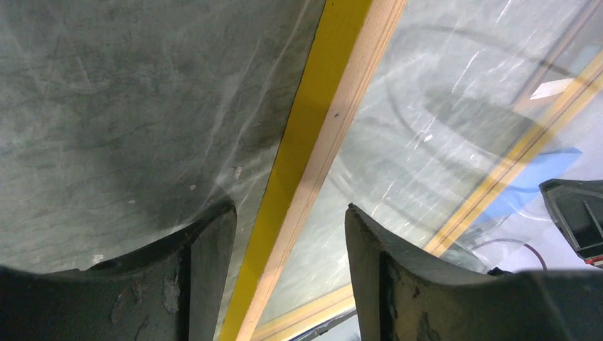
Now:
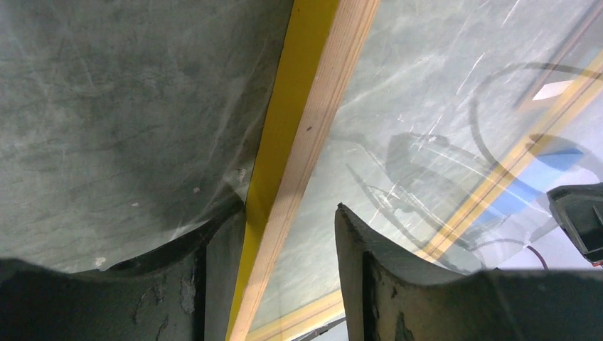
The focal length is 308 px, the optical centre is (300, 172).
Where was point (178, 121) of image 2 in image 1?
[174, 119]
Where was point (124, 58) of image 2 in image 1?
[119, 56]
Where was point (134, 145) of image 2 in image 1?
[130, 143]
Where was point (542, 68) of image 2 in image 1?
[537, 67]
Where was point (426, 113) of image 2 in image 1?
[421, 111]
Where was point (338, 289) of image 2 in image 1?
[339, 288]
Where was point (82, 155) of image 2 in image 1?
[79, 152]
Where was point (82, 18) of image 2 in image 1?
[78, 16]
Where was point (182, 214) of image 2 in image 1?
[179, 211]
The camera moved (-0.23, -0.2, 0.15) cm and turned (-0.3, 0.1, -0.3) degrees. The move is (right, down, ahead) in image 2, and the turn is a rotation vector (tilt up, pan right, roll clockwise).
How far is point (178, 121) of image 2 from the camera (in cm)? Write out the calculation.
In image 1: (174, 119)
Lens distortion: small
Without the rotation = (174, 119) rotated by (0.3, -0.1, 0.3) degrees = (174, 117)
Disparity in x = 174 - 178 = -4 px, too small to triangulate
Depth ≈ 10.1 cm
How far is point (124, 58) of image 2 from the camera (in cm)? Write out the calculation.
In image 1: (119, 56)
Lens distortion: small
Without the rotation = (119, 56) rotated by (0.3, -0.1, 0.3) degrees = (119, 53)
Disparity in x = 119 - 124 = -5 px, too small to triangulate
Depth ≈ 8.0 cm
